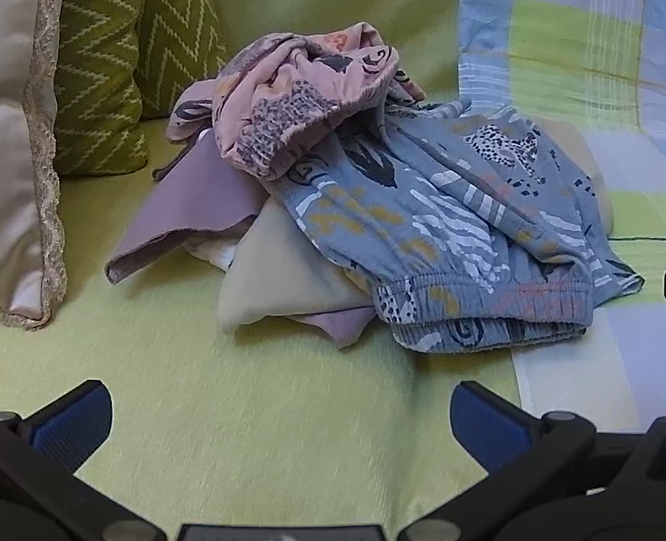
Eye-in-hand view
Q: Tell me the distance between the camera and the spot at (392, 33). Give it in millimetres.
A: approx. 613 millimeters
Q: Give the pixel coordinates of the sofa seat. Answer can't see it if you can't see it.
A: (181, 394)
